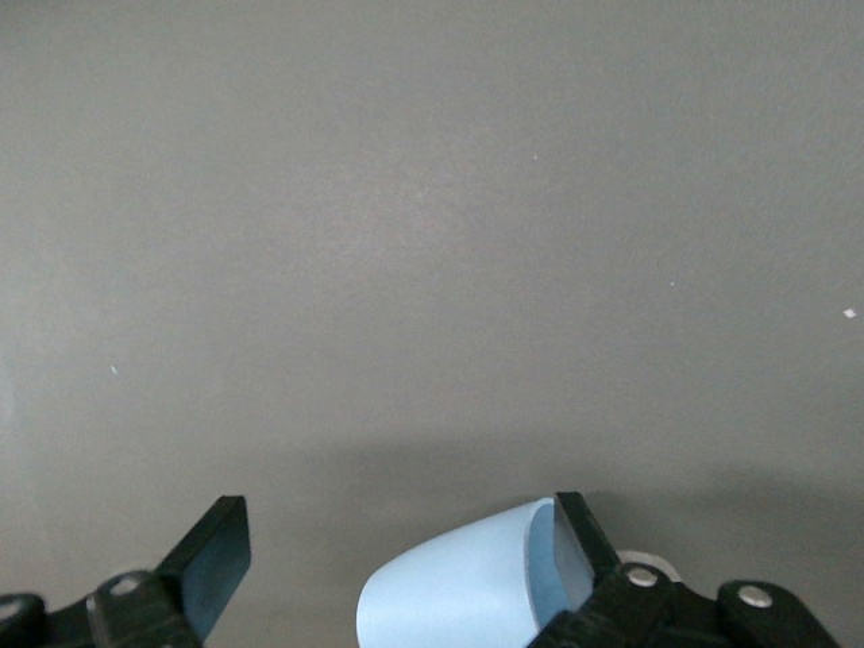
Query: sideways + vertical offset from gripper axis to the cup at <459, 581>
Give it in centimeters.
Result: Just 2.0 cm to the right and 4.3 cm down.
Query: Please report the distance between the lens and the cup at <459, 581>. Give it in centimeters.
Result: 21.1 cm, roughly.
